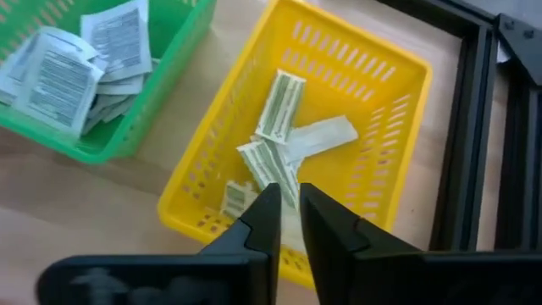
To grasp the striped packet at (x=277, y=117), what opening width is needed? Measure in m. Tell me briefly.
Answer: roughly 0.023 m
